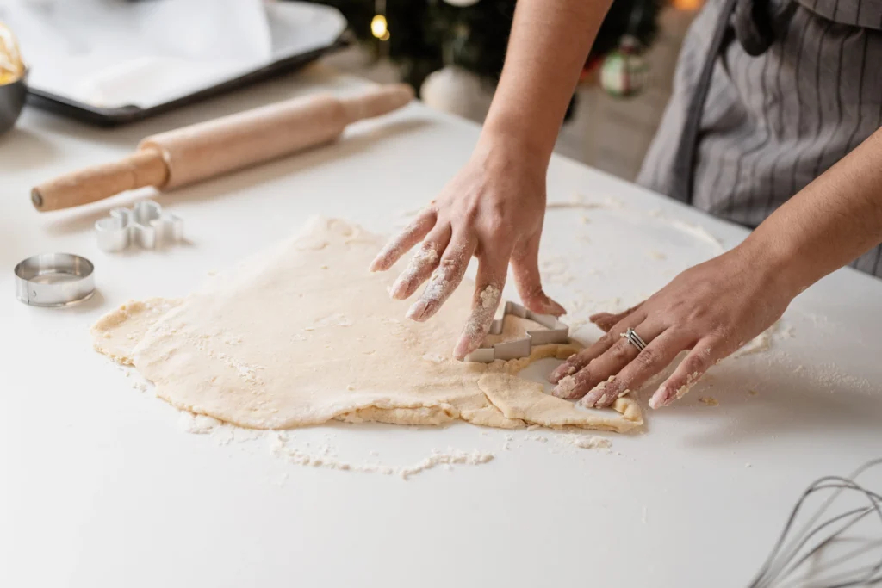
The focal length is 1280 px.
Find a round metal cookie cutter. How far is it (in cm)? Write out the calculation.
Location: (53, 280)
Opposite edges: (15, 282), (95, 278)
Apparent span = √((95 − 15)² + (282 − 278)²) = 80 px
Real span ≈ 6.3 cm
Distance from the camera = focal length × real span / apparent span = 1280 × 6.3 / 80 = 100.8 cm
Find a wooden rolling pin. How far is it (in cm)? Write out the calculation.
Location: (221, 147)
Opposite edges: (31, 200), (412, 92)
Apparent span = √((412 − 31)² + (200 − 92)²) = 396 px
Real span ≈ 37.0 cm
Distance from the camera = focal length × real span / apparent span = 1280 × 37.0 / 396 = 119.6 cm
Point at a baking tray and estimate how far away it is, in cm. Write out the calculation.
Location: (173, 104)
Opposite edges: (30, 104), (347, 43)
Apparent span = √((347 − 30)² + (104 − 43)²) = 323 px
Real span ≈ 32.2 cm
Distance from the camera = focal length × real span / apparent span = 1280 × 32.2 / 323 = 127.6 cm
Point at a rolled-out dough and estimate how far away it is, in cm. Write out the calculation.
Location: (330, 346)
Opposite edges: (105, 316), (638, 408)
Apparent span = √((638 − 105)² + (408 − 316)²) = 541 px
Real span ≈ 40.4 cm
Distance from the camera = focal length × real span / apparent span = 1280 × 40.4 / 541 = 95.6 cm
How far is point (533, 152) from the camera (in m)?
1.021
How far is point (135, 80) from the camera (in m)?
1.319
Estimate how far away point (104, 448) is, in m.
0.863
